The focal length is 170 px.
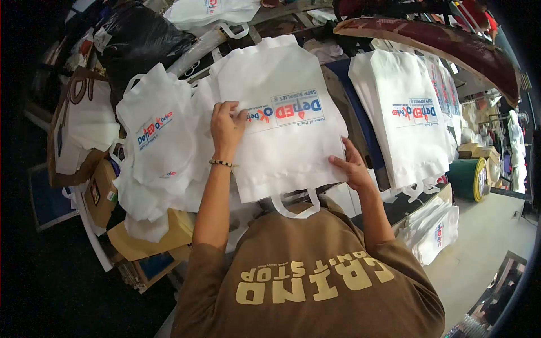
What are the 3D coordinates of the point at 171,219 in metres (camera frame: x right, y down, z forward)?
(-0.377, 0.173, 0.499)

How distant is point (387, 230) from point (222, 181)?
423 millimetres

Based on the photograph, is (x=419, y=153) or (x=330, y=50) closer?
(x=419, y=153)

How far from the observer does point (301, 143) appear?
444 millimetres

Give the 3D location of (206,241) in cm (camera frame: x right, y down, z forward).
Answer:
(-16.6, 16.1, 34.0)

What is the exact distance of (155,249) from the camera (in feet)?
1.69

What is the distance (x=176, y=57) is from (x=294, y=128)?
549mm

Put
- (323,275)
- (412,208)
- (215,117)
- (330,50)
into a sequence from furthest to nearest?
(412,208) > (330,50) > (215,117) > (323,275)

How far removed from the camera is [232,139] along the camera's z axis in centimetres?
38.0

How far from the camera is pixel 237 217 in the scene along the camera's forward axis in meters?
0.60

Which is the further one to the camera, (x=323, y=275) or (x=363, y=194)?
(x=363, y=194)

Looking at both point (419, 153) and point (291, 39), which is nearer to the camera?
point (419, 153)

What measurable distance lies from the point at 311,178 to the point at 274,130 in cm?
15.8

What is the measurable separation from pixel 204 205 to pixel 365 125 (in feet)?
1.56

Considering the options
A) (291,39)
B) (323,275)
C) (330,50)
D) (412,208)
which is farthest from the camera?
(412,208)

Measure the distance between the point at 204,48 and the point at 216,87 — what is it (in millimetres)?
262

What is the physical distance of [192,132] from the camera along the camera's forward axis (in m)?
0.52

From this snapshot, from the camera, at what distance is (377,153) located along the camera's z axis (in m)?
0.46

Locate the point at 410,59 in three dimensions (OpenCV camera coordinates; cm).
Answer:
(44.4, -37.7, 37.1)

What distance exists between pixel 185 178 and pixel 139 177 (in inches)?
8.66

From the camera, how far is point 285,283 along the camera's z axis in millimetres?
213

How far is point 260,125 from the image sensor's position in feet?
1.45

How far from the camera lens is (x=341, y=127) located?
45.3 cm
